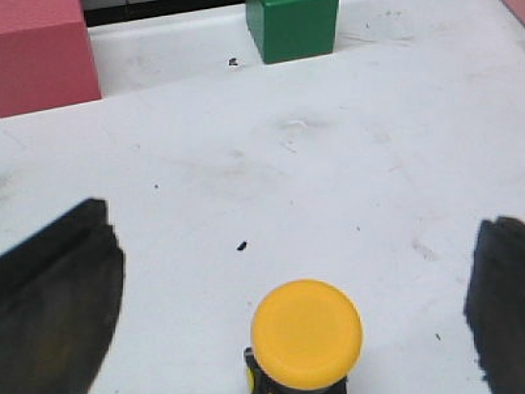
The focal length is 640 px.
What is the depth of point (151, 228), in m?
0.326
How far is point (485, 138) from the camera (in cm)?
38.3
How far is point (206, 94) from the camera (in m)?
0.395
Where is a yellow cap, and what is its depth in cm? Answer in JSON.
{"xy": [305, 323], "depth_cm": 21.7}
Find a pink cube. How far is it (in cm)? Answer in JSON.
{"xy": [24, 29], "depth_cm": 33.5}
